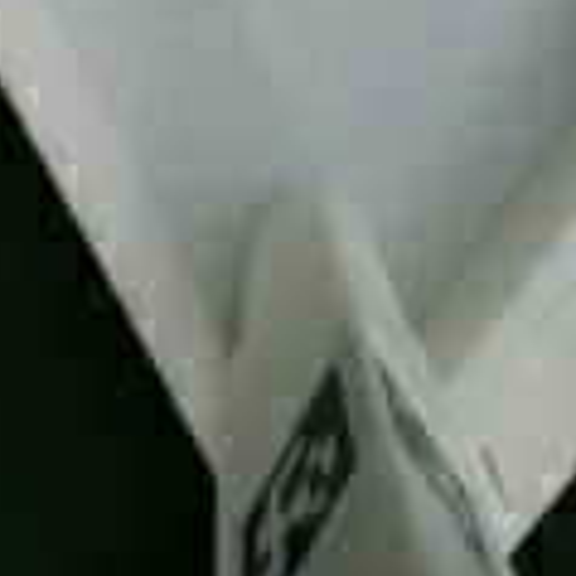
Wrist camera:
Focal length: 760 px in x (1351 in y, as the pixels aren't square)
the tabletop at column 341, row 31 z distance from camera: 17 cm
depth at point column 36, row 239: 18 cm
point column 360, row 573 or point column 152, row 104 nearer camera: Point column 360, row 573
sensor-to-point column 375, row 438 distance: 9 cm
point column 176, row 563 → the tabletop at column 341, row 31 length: 8 cm
